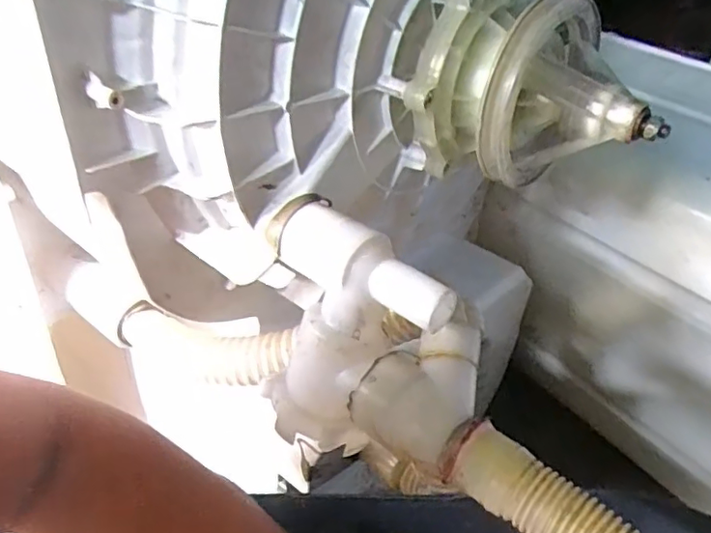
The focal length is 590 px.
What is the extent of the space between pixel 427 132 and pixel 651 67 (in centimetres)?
45.0

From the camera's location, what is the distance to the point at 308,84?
12.89 inches

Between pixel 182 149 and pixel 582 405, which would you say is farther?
pixel 582 405

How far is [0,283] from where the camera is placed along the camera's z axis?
0.493 meters

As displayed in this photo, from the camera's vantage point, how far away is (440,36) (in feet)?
1.080

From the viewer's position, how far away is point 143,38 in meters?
0.285

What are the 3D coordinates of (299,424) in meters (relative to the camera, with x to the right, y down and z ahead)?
(-0.031, 0.088, 0.327)

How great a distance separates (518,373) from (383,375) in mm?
493

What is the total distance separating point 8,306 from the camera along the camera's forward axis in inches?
20.14

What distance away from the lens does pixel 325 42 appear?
1.039 ft

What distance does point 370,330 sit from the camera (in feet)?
1.055

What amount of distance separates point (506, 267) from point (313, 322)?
330 mm

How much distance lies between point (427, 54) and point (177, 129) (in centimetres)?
14.7

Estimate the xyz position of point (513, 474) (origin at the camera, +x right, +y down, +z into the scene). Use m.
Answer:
(0.073, 0.096, 0.271)

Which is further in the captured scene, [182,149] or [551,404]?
[551,404]

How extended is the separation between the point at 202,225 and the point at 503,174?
187 mm

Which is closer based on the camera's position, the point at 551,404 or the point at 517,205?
the point at 517,205

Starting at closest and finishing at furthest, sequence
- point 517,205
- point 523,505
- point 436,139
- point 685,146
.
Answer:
1. point 523,505
2. point 436,139
3. point 685,146
4. point 517,205

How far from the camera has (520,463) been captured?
10.80 inches

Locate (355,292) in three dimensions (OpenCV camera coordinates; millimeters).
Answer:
(0, 14, 314)

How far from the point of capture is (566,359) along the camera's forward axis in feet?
2.272

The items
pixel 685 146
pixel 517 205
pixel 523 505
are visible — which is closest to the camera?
pixel 523 505

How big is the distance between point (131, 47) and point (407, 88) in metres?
0.148
